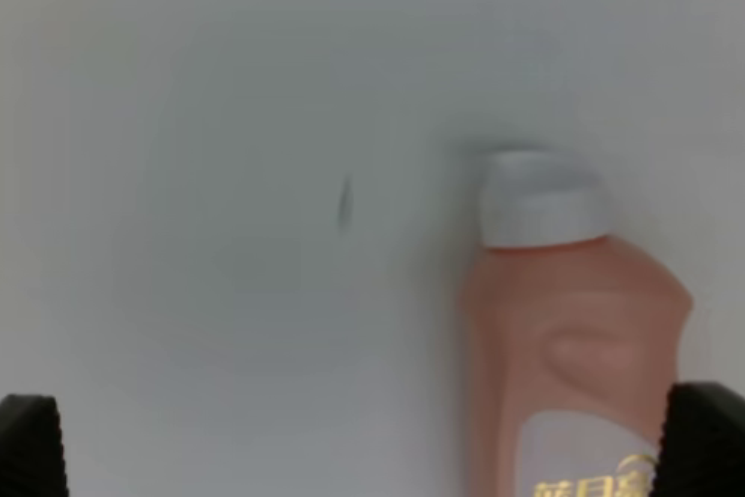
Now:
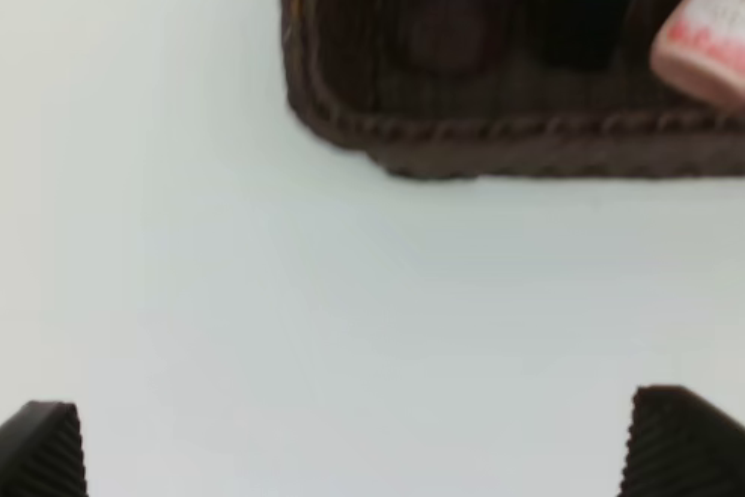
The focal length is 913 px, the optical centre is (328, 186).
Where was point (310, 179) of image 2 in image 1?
out of view
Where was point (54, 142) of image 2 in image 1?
out of view
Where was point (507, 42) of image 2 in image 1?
out of view
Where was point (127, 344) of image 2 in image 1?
out of view
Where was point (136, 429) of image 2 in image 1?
out of view
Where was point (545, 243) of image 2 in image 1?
out of view
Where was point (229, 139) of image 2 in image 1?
out of view
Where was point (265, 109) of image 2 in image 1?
out of view
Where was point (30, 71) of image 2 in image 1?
out of view
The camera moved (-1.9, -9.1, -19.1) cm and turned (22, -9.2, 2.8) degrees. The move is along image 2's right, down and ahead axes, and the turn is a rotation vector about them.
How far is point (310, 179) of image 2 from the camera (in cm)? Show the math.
Same point in image 1: out of view, so can't triangulate
Depth by eye: about 47.4 cm
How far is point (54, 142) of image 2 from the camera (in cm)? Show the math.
Same point in image 1: out of view, so can't triangulate
Depth by eye: about 49.2 cm
